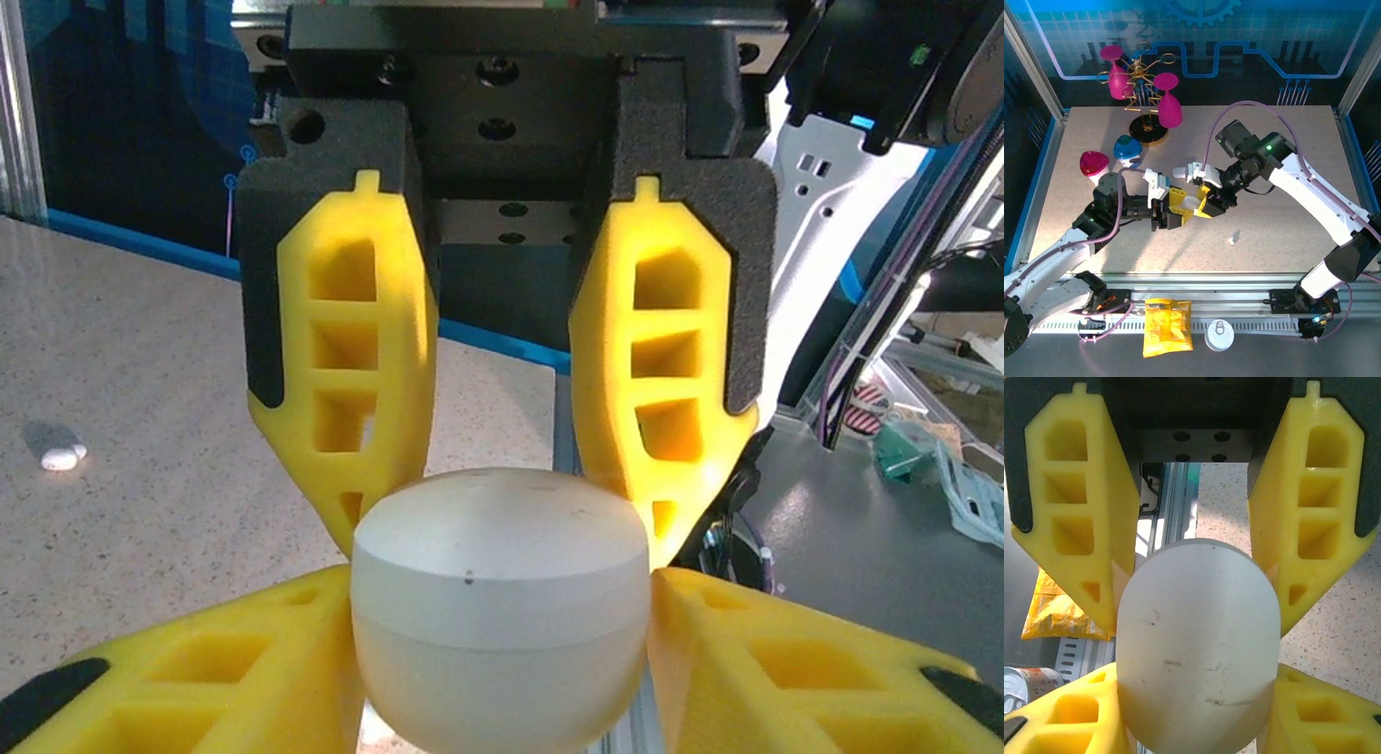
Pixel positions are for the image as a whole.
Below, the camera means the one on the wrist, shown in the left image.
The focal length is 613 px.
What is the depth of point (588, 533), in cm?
7.4
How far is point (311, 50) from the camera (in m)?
0.091
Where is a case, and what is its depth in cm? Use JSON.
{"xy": [499, 604], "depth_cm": 6.5}
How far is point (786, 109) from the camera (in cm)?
33.8
